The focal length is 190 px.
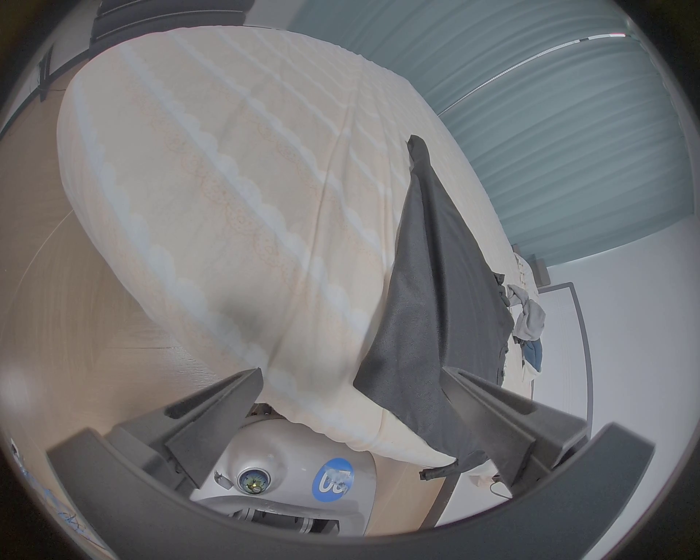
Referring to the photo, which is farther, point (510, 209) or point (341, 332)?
point (510, 209)

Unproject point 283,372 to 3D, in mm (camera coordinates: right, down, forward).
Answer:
(-45, 63, 119)

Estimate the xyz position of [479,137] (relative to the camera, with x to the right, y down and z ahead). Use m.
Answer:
(0.960, -1.059, 1.007)

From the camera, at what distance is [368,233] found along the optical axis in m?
0.190

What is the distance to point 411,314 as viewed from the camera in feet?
0.621

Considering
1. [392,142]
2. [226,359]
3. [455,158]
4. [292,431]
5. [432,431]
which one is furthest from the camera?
[455,158]

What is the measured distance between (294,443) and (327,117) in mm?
481

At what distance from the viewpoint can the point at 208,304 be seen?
3.85 inches

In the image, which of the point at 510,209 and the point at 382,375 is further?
the point at 510,209

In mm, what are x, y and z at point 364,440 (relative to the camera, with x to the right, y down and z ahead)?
(14, 152, 146)

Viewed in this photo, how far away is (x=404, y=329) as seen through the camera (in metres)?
0.181

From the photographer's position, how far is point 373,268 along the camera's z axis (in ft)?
0.601

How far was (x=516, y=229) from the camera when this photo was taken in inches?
53.03

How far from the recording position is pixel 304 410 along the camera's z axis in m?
0.123

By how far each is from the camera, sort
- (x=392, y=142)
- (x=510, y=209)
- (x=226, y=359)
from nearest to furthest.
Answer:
(x=226, y=359) → (x=392, y=142) → (x=510, y=209)

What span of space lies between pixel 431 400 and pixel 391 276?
0.149m

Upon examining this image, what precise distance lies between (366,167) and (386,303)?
16.8 centimetres

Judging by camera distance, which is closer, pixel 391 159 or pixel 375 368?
pixel 375 368

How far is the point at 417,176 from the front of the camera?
0.287 metres

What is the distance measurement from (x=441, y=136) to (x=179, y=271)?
0.910m

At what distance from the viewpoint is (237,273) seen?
0.109m

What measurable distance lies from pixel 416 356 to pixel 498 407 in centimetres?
14.1

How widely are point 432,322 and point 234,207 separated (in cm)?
22.1
